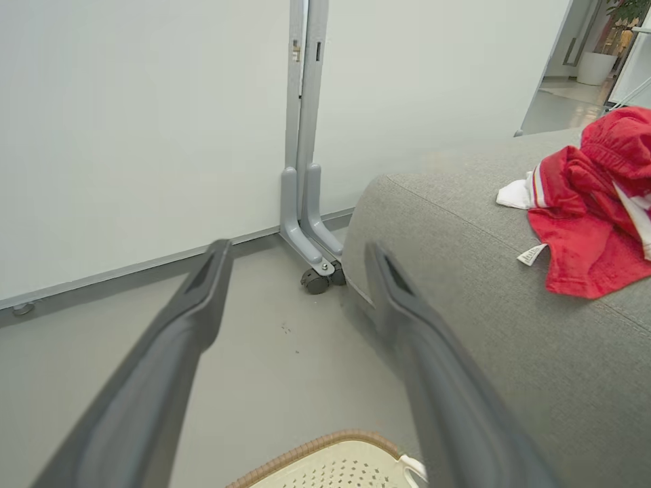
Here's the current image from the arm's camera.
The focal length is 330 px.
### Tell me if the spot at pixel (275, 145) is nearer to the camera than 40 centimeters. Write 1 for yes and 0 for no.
0

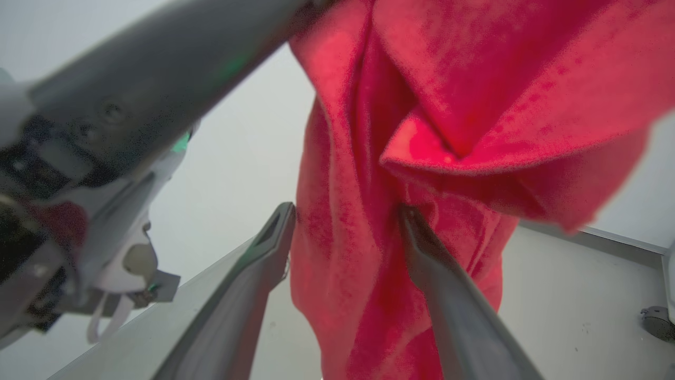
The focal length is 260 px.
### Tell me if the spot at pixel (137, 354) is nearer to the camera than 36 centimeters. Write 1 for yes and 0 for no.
0

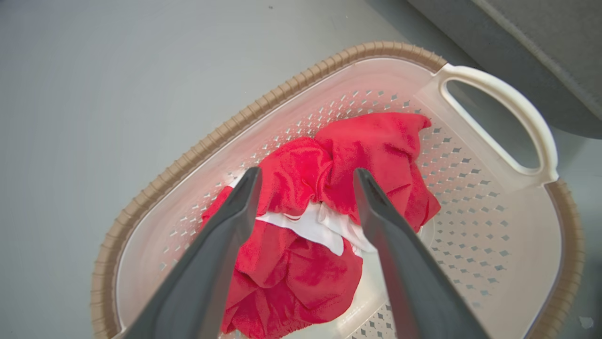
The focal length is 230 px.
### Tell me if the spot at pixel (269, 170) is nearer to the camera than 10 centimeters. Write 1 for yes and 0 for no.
0

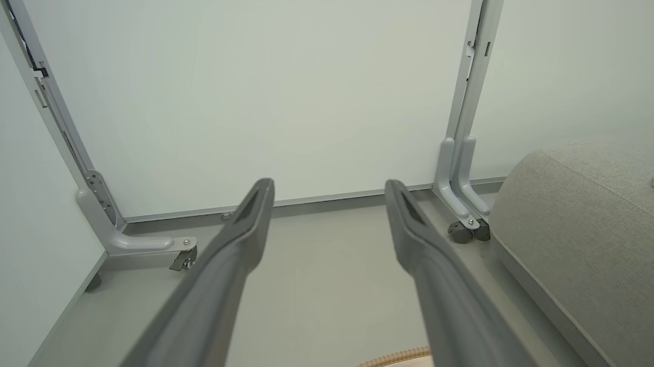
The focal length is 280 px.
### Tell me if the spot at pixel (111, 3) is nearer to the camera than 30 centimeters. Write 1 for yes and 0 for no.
0

